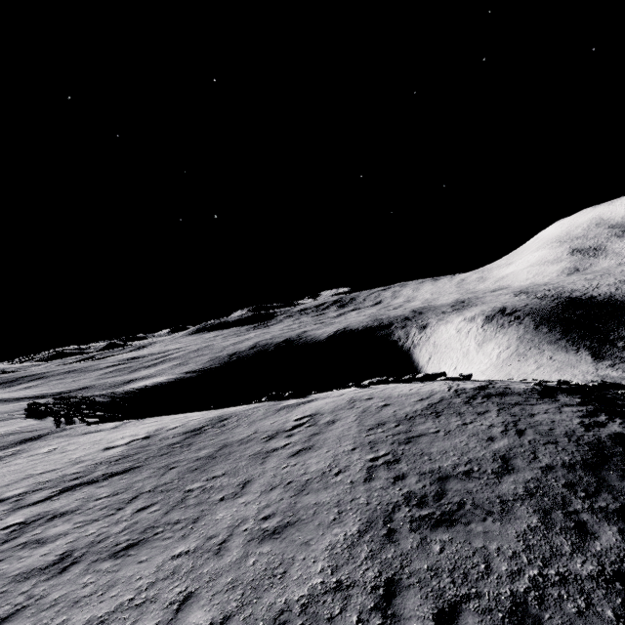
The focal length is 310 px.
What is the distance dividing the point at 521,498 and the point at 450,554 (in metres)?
2.81

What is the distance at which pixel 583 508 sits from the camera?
7.37 metres

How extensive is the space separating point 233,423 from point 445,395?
11.4 meters

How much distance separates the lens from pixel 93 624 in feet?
20.4

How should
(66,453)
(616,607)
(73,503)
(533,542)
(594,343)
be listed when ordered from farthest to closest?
(594,343)
(66,453)
(73,503)
(533,542)
(616,607)

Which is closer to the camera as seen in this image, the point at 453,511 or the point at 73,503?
the point at 453,511

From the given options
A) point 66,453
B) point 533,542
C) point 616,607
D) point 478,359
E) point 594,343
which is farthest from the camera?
point 478,359

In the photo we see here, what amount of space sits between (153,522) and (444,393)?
13.8 m

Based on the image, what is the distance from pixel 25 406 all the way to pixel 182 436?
4006 centimetres

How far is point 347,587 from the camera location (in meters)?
6.07

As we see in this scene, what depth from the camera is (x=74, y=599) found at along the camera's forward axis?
695 centimetres

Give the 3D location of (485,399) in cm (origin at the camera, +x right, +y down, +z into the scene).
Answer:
(816, 411, 1471)

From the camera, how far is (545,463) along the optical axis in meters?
9.22

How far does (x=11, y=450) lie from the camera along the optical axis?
20016 mm

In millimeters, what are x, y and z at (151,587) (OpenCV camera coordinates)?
(-3530, 6041, 6867)

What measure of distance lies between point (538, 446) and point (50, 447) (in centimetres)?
2523

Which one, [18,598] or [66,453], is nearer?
[18,598]

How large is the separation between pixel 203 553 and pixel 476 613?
5.95 metres

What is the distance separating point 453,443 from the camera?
10.9m

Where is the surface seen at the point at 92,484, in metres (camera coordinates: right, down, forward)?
(-8.91, 6.98, 12.65)

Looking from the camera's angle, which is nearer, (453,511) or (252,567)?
(252,567)

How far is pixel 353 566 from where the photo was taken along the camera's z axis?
6512 millimetres

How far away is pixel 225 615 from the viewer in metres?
5.90
